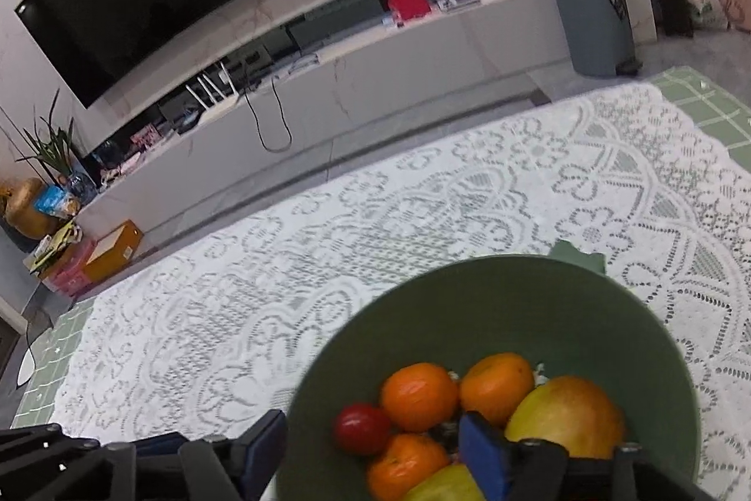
Q: Which side of the small red tomato at x=363, y=427 is the inner side, facing the big orange at x=497, y=384, in the image, right or left?
A: right
Q: To move the small red tomato at x=363, y=427 onto the spot of the big orange at x=497, y=384 by the shortest path, which way does it go in the image, left or right?
A: right
